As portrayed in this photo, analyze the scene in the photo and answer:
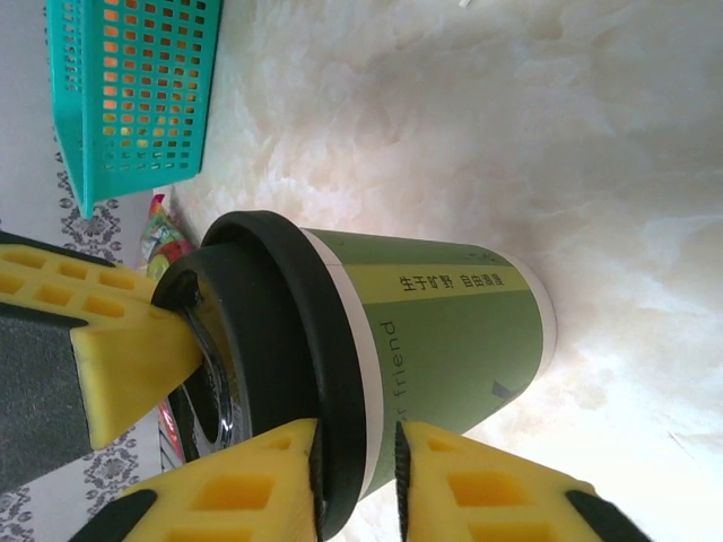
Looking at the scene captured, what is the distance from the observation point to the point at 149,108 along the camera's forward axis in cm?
37.1

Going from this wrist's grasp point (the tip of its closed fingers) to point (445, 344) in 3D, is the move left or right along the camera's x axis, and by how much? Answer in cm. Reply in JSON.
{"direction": "right", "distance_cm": 2.1}

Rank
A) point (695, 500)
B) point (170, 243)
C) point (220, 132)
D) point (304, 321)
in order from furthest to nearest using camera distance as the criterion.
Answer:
1. point (170, 243)
2. point (220, 132)
3. point (695, 500)
4. point (304, 321)

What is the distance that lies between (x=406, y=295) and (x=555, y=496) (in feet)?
0.188

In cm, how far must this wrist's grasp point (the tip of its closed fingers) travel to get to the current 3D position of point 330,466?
0.9

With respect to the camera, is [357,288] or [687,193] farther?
[687,193]

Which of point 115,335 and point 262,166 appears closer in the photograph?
point 115,335

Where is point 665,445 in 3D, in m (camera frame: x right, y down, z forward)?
(0.096, 0.054, 0.139)

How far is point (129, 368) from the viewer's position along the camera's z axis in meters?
0.112

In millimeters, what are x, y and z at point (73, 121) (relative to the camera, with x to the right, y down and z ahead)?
(-341, -183, 521)

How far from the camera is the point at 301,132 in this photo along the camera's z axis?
29.3 cm

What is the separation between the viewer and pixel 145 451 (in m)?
0.678

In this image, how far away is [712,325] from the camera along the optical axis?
127 millimetres

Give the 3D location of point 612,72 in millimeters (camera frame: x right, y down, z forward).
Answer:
(81, -66, 142)

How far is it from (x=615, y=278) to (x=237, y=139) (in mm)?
315

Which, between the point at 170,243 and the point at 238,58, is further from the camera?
the point at 170,243

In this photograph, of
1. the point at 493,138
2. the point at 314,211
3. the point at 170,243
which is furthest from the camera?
the point at 170,243

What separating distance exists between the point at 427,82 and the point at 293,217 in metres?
0.140

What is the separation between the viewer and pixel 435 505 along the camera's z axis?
60mm

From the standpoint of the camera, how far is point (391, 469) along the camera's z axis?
4.17 inches

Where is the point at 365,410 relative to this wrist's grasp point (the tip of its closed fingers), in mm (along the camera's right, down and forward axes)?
(0, -8, -2)

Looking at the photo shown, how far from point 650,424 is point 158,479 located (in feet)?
0.479

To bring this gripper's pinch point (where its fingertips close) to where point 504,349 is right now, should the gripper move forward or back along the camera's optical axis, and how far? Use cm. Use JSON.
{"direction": "forward", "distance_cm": 4.0}

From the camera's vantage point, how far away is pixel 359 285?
103 mm

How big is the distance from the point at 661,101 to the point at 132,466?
77.2cm

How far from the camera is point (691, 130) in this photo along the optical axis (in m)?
0.127

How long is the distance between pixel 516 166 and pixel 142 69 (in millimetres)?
319
